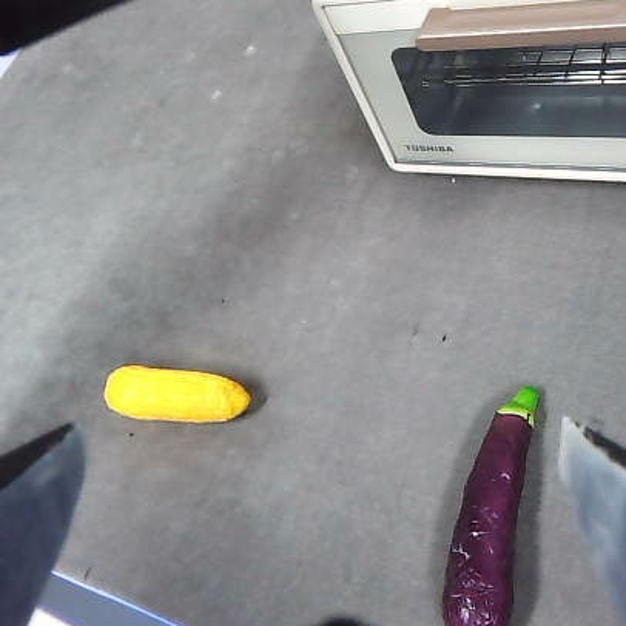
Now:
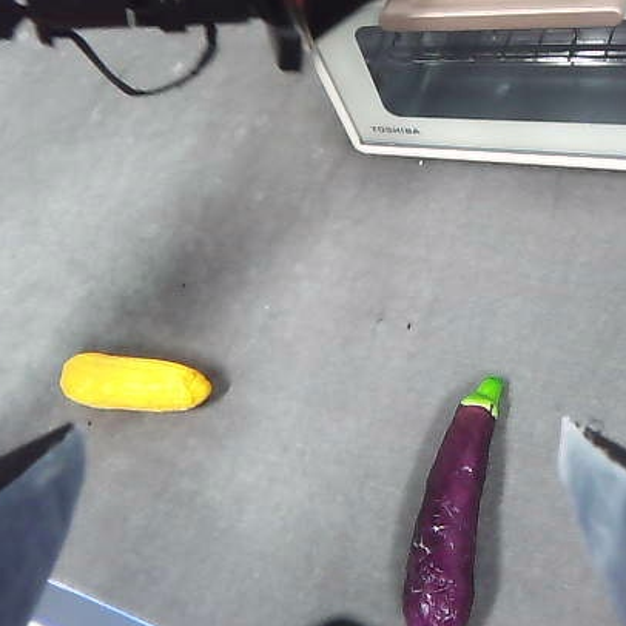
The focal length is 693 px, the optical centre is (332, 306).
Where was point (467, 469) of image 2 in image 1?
[505, 476]
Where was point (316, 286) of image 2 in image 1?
[352, 300]
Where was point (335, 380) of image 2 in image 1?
[371, 391]
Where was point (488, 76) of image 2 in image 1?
[520, 95]
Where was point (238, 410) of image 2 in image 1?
[276, 421]
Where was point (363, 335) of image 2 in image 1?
[398, 347]
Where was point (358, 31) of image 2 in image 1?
[394, 52]
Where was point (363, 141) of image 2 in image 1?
[397, 159]
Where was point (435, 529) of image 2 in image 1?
[474, 535]
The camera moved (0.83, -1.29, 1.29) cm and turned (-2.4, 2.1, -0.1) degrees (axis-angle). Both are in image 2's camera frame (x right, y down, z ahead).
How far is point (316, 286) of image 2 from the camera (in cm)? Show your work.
Match in image 1: (352, 300)
Lens distortion: small
Without the rotation = (352, 300) rotated by (2.4, -2.1, 0.1) degrees = (327, 271)
Parallax in y = 271 − 286 = -15 px
Pixels from centre = 271 − 306 = -35 px
Depth = (focal length × move down − pixels from centre × move ahead) / parallax = (693 × (-1.29) − (-35) × 1.29) / (-15) = (-893.97 − (-45.15)) / (-15) = -848.82 / (-15) = 56.6 cm
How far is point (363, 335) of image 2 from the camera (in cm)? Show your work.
Match in image 1: (398, 347)
Lens distortion: small
Without the rotation = (398, 347) rotated by (2.4, -2.1, 0.1) degrees = (372, 318)
Parallax in y = 318 − 335 = -17 px
Pixels from centre = 318 − 306 = 12 px
Depth = (focal length × move down − pixels from centre × move ahead) / parallax = (693 × (-1.29) − 12 × 1.29) / (-17) = (-893.97 − 15.48) / (-17) = -909.45 / (-17) = 53.5 cm
